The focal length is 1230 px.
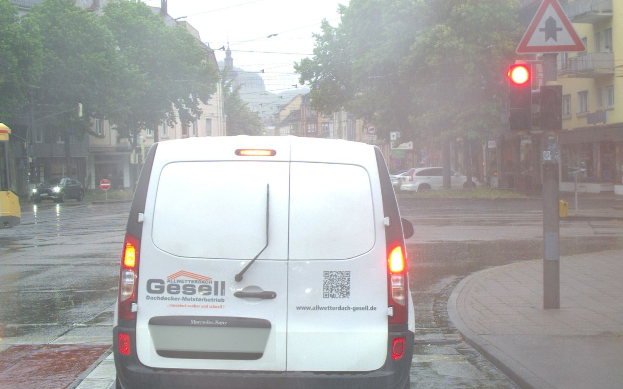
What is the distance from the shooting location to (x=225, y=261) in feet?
22.5

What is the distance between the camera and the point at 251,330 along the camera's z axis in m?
6.85

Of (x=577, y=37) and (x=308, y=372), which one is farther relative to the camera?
(x=577, y=37)

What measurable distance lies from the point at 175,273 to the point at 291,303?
0.67m

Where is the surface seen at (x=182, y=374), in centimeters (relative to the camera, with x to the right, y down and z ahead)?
(-72, 99, 685)

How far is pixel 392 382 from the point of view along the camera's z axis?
22.1 ft

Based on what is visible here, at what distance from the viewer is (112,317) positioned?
6932 millimetres

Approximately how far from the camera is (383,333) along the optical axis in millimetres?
6847

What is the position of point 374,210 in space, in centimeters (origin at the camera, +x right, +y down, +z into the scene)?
(35, 9, 688)

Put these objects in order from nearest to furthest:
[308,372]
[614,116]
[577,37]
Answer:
[308,372] → [614,116] → [577,37]

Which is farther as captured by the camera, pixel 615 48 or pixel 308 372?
pixel 615 48

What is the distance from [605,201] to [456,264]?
5.23m

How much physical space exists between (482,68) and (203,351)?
55.7m

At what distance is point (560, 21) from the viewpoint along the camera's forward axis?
14.7 metres

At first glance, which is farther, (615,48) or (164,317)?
(615,48)

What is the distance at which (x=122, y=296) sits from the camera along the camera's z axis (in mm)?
6911

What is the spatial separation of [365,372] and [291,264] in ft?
2.37

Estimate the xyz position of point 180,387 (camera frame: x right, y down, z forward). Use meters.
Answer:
(-0.72, 1.06, 6.80)

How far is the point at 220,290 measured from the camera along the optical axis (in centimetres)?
683

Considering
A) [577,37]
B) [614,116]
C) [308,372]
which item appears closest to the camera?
[308,372]

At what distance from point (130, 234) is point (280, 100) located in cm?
112

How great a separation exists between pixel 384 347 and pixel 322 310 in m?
0.40

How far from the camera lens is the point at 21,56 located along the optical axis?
260ft
